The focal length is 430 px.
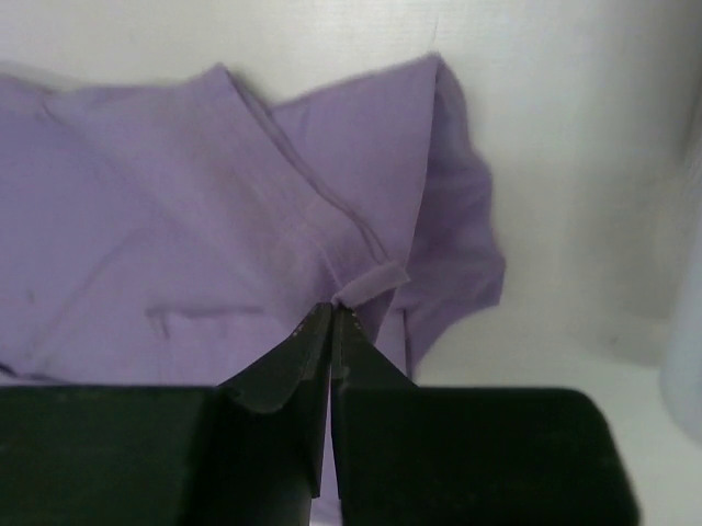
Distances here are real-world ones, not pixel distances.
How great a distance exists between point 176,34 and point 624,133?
250 millimetres

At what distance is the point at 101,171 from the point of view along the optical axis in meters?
0.28

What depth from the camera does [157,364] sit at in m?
0.33

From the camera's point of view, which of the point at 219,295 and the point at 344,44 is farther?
the point at 219,295

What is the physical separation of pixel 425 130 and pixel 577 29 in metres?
0.09

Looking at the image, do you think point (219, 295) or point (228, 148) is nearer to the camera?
point (228, 148)

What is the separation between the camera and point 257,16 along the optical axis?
23.2cm

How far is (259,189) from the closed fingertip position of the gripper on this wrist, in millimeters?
117

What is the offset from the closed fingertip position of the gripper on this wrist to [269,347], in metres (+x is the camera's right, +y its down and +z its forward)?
(-0.051, 0.039, 0.153)

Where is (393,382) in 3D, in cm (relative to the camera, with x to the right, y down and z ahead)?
(0.8, 2.1, 8.1)

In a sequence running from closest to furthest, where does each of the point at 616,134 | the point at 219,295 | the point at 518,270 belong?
the point at 616,134 < the point at 518,270 < the point at 219,295

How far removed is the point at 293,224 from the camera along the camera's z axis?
0.24 metres

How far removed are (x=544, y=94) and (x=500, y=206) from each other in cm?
6.1

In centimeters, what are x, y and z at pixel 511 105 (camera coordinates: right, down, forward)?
(8.4, -8.6, 22.3)

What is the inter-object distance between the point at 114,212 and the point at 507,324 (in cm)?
27.1

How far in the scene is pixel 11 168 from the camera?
29.4 centimetres

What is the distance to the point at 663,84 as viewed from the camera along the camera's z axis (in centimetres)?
20.6

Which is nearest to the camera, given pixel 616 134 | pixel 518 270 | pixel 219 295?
pixel 616 134

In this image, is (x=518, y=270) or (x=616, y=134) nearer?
(x=616, y=134)

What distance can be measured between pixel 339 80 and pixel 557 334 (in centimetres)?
19.9

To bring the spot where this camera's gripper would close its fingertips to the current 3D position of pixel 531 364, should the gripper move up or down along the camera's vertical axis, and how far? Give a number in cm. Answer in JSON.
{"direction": "down", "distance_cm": 4.4}

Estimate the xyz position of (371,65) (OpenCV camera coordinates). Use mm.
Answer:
(11, -110, 230)

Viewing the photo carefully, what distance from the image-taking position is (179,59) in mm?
248

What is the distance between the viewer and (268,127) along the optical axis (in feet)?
0.76

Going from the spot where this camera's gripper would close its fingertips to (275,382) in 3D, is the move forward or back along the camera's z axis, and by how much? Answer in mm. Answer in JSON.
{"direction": "back", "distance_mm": 68}

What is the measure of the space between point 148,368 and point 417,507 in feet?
1.17

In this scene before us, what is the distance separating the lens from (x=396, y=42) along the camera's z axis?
0.733 feet
